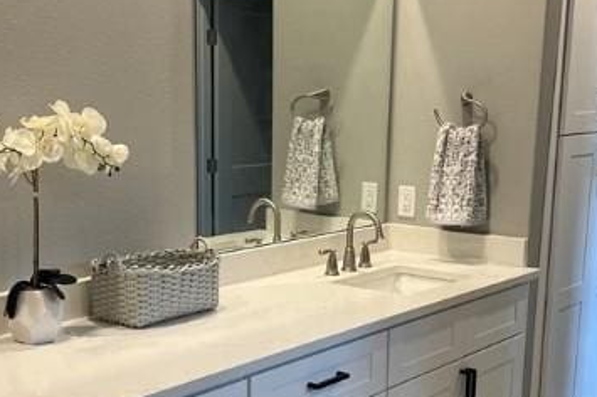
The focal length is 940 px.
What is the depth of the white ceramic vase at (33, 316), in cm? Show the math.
Opposite edges: (35, 287), (35, 346)
True size ≈ 13.3 cm
Size in the image = 346 - 287 = 59 px
Depth = focal length * true size / size in the image = 940 * 13.3 / 59 = 211.9 cm
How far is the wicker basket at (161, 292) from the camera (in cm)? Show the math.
Opposite edges: (87, 297), (220, 281)
True size ≈ 33.6 cm
Size in the image = sqrt((220 - 87)^2 + (297 - 281)^2) = 134 px
Depth = focal length * true size / size in the image = 940 * 33.6 / 134 = 235.7 cm
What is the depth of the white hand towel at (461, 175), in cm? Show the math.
Opposite edges: (461, 124), (456, 229)
True size ≈ 36.6 cm
Size in the image = sqrt((461 - 456)^2 + (229 - 124)^2) = 105 px
Depth = focal length * true size / size in the image = 940 * 36.6 / 105 = 327.7 cm
